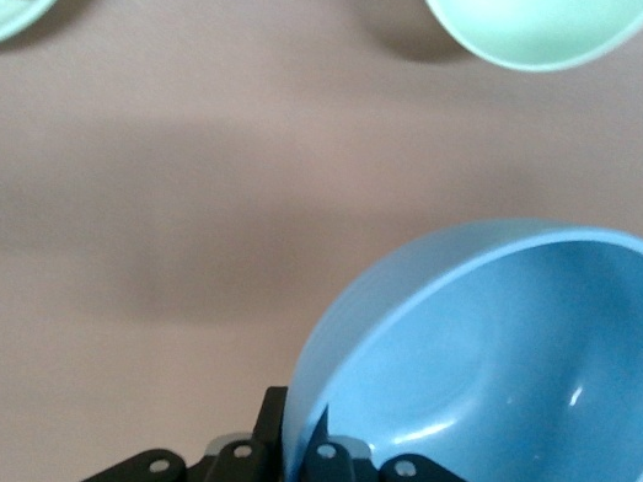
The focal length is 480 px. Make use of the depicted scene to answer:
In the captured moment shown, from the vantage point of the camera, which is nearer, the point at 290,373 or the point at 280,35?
the point at 280,35

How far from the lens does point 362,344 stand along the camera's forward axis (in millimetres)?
113

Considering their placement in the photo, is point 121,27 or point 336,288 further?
point 336,288

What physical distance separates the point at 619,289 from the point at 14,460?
0.453 meters

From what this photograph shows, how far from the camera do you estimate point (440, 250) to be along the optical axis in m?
0.126

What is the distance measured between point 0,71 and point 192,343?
20.7cm

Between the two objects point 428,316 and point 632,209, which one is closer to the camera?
point 428,316

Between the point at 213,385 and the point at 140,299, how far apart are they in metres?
0.091

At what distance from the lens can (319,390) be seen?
0.117 meters

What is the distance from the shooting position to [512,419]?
0.188 m

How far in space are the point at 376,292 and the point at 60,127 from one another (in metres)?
0.241

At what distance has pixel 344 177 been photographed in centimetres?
30.5

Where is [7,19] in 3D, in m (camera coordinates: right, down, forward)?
(-0.157, -0.111, 0.240)

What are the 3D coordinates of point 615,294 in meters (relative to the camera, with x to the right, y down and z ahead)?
(0.099, 0.018, 0.158)

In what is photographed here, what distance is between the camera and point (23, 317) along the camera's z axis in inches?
13.07

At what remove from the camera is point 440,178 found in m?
0.311

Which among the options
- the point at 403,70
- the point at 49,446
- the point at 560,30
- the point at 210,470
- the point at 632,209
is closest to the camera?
the point at 210,470

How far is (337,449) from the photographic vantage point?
11.8 centimetres

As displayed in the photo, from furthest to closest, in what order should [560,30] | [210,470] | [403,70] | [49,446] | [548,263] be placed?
[49,446] > [403,70] > [560,30] > [548,263] > [210,470]

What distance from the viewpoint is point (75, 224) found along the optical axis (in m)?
0.306

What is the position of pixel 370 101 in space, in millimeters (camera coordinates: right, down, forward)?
(30, -84, 287)

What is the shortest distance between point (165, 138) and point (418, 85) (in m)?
0.155
